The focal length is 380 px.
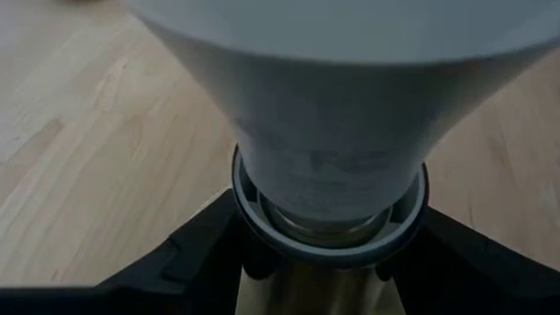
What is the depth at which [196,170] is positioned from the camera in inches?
6.66

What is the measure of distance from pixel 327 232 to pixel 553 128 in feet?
0.540

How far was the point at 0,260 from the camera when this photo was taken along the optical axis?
142 mm

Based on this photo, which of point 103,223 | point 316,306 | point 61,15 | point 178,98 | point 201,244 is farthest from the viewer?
point 61,15

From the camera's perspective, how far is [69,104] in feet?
0.633

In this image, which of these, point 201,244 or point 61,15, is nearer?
point 201,244

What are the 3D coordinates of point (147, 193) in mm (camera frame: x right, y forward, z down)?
(-56, 161, 15)

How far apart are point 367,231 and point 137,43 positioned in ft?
0.635

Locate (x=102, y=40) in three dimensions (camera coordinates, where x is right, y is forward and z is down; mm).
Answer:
(-108, 224, -71)

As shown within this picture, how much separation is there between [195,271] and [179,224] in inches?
3.69

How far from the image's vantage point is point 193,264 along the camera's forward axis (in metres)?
0.065

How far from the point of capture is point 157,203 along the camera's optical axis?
0.158 m

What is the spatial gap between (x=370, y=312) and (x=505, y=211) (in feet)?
0.255

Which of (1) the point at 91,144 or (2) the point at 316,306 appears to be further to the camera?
(1) the point at 91,144

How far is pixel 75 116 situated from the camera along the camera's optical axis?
0.188 meters

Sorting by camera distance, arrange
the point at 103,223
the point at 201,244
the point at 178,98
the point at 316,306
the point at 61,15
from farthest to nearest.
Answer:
the point at 61,15, the point at 178,98, the point at 103,223, the point at 316,306, the point at 201,244

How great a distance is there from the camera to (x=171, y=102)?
0.195m

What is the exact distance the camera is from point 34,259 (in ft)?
0.468

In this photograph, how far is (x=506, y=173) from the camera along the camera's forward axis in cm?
17.0

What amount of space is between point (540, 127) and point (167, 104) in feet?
0.618

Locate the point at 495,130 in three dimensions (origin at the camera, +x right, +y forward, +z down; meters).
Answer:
(0.106, 0.185, -0.013)

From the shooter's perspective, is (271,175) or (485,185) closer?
(271,175)

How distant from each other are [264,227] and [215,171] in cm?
8.8
